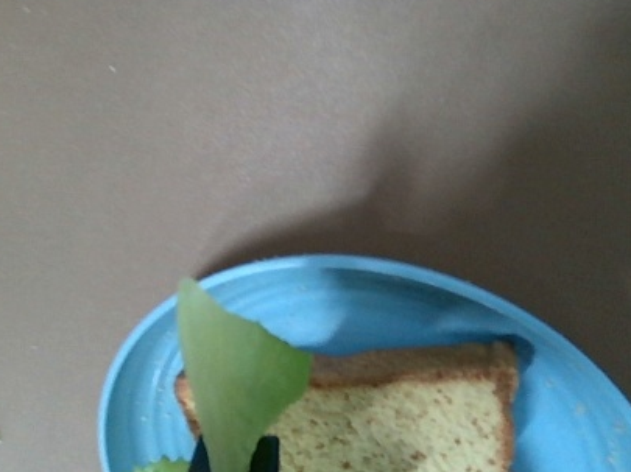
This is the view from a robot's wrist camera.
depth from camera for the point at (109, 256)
0.237 meters

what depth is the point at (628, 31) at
0.165 meters

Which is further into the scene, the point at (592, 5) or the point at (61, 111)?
the point at (61, 111)

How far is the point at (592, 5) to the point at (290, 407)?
0.151 meters

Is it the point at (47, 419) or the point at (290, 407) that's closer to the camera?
the point at (290, 407)

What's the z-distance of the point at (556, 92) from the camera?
0.175 meters

